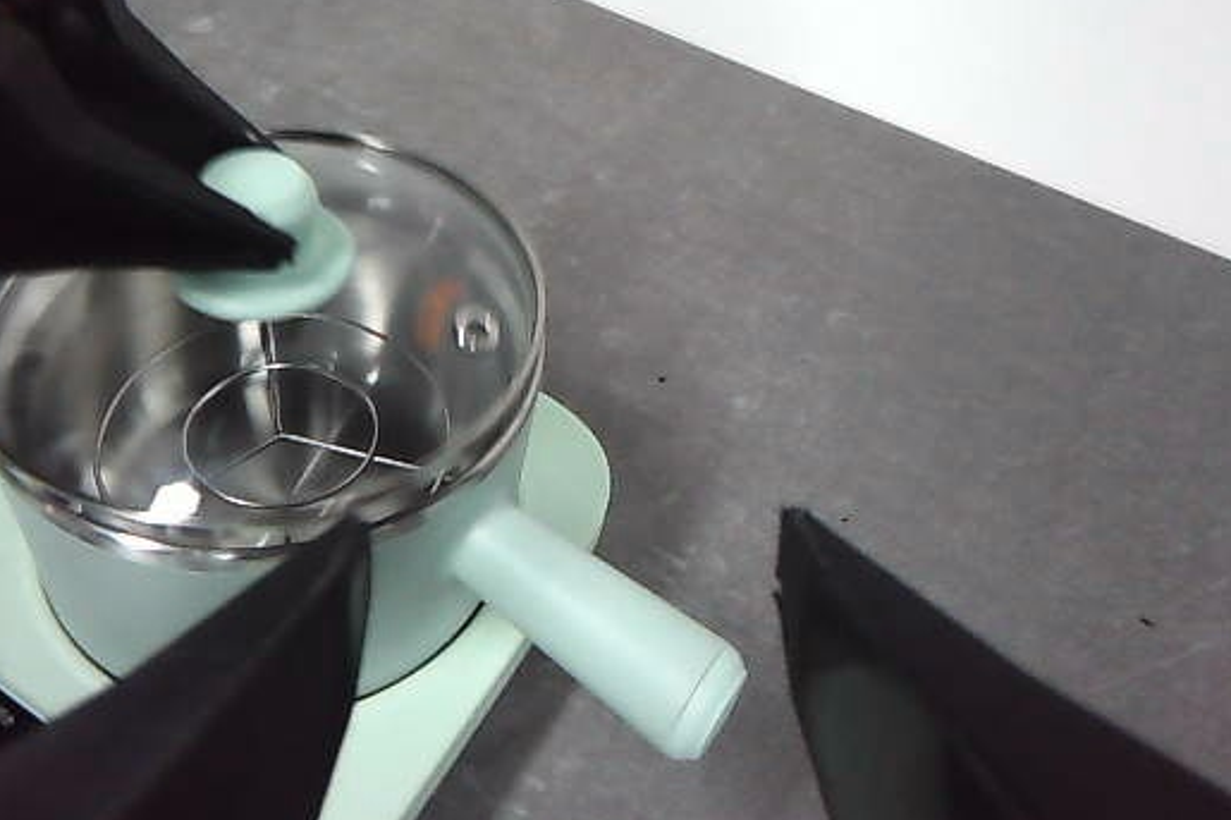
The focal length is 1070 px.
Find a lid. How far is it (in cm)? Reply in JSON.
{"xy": [166, 424], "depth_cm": 33.3}
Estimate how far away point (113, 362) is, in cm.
33.7
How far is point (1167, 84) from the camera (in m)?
0.61
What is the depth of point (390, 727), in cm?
31.9
